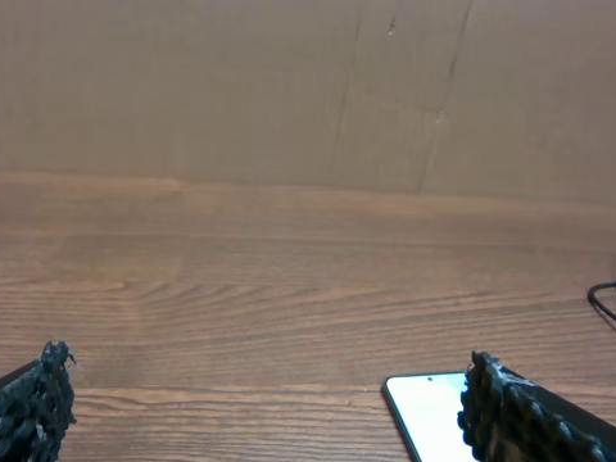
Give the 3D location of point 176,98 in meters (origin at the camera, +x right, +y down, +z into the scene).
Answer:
(-0.178, -0.179, 0.549)

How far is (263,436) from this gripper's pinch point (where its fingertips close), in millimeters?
199

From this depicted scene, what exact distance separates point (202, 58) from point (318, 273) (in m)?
0.322

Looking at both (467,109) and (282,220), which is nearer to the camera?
(282,220)

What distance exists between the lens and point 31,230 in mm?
431

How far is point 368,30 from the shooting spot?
1.810 feet

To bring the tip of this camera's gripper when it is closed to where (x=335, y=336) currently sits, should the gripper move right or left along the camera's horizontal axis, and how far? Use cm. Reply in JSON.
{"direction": "right", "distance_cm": 3.2}

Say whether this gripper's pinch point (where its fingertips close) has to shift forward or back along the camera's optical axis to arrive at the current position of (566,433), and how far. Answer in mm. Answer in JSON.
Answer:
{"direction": "back", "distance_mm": 26}

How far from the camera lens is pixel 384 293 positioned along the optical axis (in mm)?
423

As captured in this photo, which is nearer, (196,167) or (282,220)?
(282,220)

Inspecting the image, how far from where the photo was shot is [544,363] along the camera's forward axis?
368 millimetres

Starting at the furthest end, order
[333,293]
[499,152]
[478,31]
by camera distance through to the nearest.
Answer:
[499,152] > [478,31] > [333,293]

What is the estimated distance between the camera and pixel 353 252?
48.6cm

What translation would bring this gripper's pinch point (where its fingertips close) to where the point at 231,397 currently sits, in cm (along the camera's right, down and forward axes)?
(-4.5, 8.3, 19.4)

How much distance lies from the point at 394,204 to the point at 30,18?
531mm

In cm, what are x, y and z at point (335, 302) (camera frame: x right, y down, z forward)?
(2.5, 6.8, 39.9)

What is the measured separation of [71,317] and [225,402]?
0.504ft

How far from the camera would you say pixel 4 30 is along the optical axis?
1.561 feet

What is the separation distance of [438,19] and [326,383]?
48.9 cm

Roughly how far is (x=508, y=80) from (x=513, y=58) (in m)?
0.029

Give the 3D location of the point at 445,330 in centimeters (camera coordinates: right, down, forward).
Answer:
(12.4, 9.0, 38.7)

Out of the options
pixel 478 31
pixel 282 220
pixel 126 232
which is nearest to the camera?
pixel 126 232

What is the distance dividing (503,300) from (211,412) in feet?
1.038

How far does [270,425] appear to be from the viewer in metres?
0.275

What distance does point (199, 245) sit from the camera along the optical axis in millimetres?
451

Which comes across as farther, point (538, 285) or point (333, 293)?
point (538, 285)

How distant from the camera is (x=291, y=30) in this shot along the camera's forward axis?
0.535 metres
